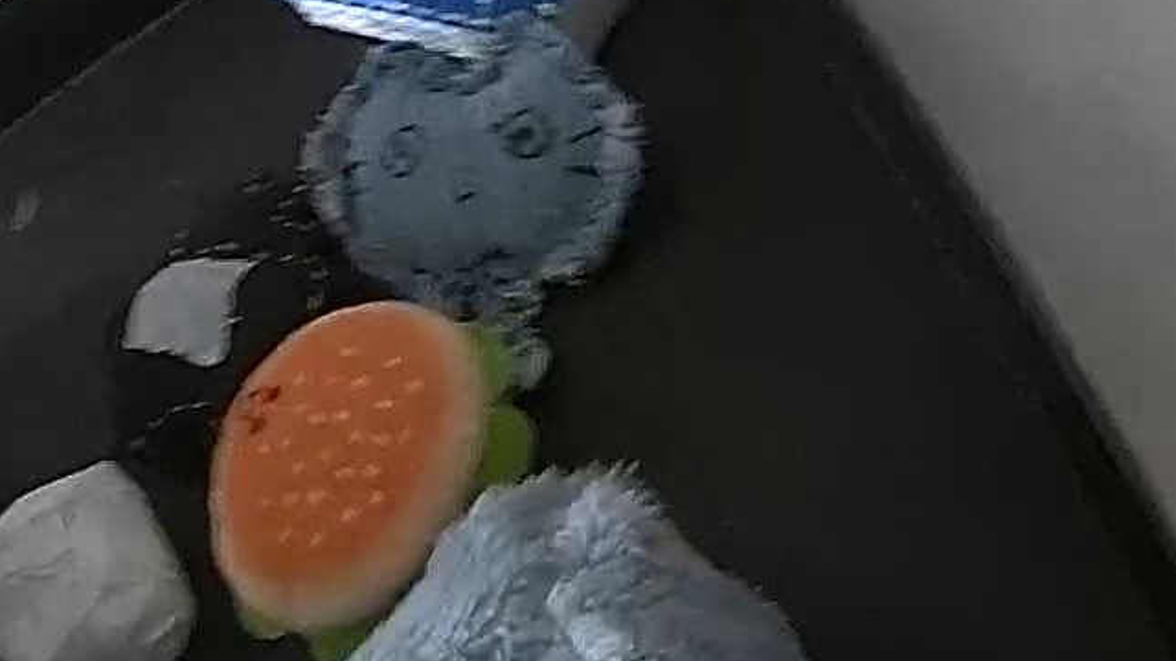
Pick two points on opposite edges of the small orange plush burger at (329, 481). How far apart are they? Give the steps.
Real size ≈ 5.5 cm
Edge pixels: (227, 586), (476, 332)
Size in the image = √((476 - 227)² + (586 - 332)²) = 356 px
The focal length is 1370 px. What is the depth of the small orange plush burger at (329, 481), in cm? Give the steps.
Distance from the camera = focal length × real size / size in the image = 1370 × 5.5 / 356 = 21.2 cm
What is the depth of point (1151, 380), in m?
0.187
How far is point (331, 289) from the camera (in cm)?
24.1
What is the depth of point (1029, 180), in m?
0.203
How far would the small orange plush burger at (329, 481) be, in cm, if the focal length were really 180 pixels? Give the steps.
Distance from the camera = focal length × real size / size in the image = 180 × 5.5 / 356 = 2.8 cm
